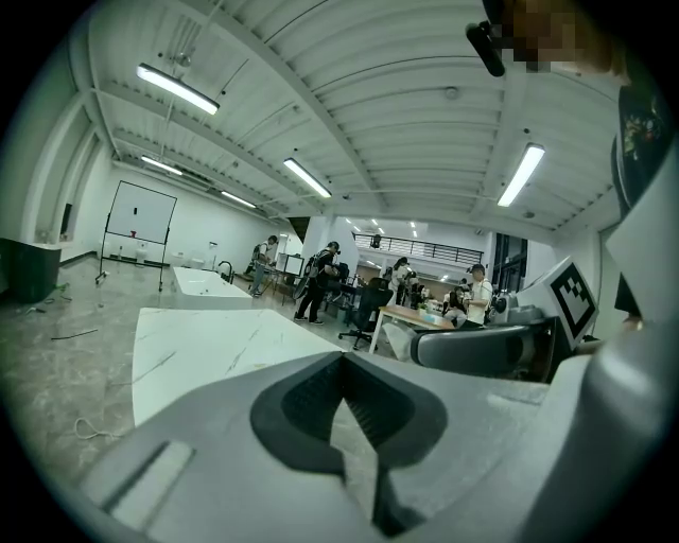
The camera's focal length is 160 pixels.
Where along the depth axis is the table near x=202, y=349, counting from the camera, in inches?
14.8in from the camera.
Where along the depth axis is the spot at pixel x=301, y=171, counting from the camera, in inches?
94.0in from the camera.
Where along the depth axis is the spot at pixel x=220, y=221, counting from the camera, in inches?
166.7in from the camera.
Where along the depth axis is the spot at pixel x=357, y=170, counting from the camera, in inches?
88.3in from the camera.
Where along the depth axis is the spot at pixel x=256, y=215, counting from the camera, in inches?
190.6in from the camera.
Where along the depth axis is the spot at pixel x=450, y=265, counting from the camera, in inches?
227.0in from the camera.
